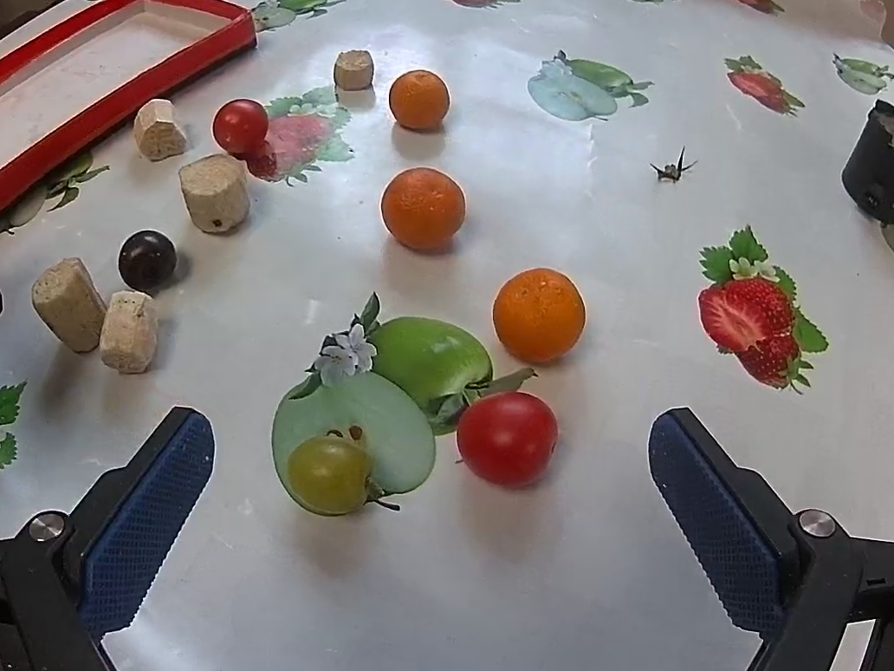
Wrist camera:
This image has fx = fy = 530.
- With a dark bar growing down from the image's top, would the tan block at (68, 302) stay uncovered longer than the green tomato at (327, 470)?
1) yes
2) no
- 2
- Two claims: the red tomato at (505, 434) is to the left of the green tomato at (327, 470), or the red tomato at (505, 434) is to the right of the green tomato at (327, 470), from the camera's view. Which direction appears in the true claim: left or right?
1) right
2) left
- 1
- From the viewpoint of someone looking back toward the camera, is the green tomato at (327, 470) left of the tan block at (68, 302)?
1) yes
2) no
- 1
- Would pushing the tan block at (68, 302) toward the red tomato at (505, 434) send it rightward in this image?
1) yes
2) no
- 1
